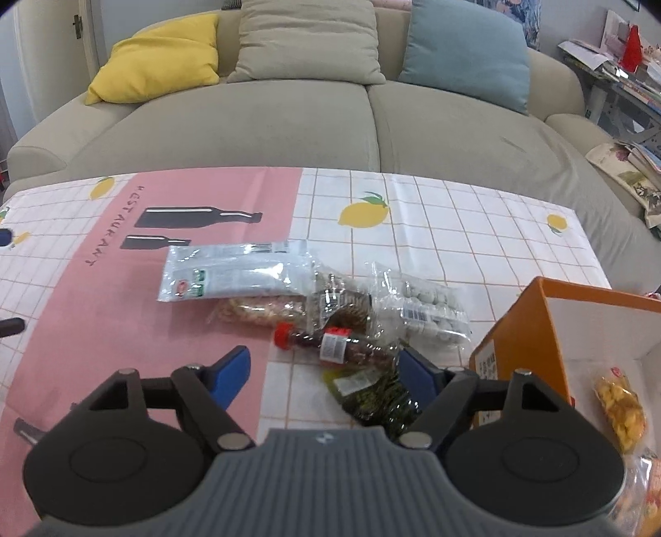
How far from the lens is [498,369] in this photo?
19.1cm

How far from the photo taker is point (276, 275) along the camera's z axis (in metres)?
0.26

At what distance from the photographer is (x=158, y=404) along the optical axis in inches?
3.04

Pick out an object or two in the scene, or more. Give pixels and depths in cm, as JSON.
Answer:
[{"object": "dark green packet", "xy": [371, 391], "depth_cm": 21.4}, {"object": "silver-white packet", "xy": [235, 272], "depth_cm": 25.7}, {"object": "beige sofa", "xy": [330, 115], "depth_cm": 56.9}, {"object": "orange box", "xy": [517, 327], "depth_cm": 17.5}, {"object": "small red-capped bottle", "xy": [330, 342], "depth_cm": 22.3}, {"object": "peanut bag", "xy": [260, 310], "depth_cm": 25.4}]

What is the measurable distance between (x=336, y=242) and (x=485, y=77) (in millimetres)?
851

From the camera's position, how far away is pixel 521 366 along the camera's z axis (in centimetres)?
16.2

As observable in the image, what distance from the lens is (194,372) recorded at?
90 mm

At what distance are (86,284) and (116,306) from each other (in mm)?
67

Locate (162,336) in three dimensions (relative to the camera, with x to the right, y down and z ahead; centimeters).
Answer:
(-14.9, 5.2, 25.1)

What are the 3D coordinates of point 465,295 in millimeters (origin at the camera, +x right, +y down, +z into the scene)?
(142, 16, 295)

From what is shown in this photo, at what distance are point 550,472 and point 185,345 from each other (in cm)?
26.7

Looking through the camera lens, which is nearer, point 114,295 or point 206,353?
point 206,353

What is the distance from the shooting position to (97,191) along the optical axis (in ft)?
1.32

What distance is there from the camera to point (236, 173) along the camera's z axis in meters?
0.42

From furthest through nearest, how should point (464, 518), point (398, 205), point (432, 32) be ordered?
point (432, 32), point (398, 205), point (464, 518)

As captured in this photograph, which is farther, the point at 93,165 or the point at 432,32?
the point at 432,32

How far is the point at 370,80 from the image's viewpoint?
2.410 feet

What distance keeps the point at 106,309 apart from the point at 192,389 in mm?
268
